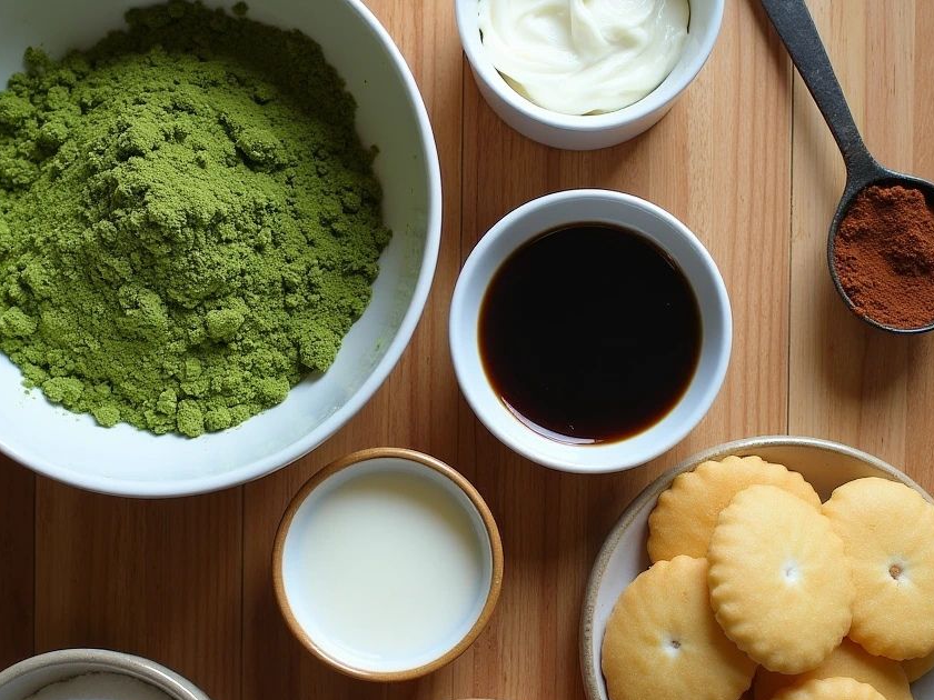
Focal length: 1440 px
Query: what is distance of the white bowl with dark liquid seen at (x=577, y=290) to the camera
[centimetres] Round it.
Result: About 49 centimetres.
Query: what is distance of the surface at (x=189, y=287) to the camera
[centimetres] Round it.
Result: About 44 centimetres.
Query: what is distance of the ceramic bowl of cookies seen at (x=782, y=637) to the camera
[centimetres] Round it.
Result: About 46 centimetres.
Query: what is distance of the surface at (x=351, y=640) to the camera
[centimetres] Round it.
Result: About 49 centimetres.
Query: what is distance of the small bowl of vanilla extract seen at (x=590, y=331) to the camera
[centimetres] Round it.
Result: About 49 centimetres.
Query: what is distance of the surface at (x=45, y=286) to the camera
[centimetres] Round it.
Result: About 45 centimetres.
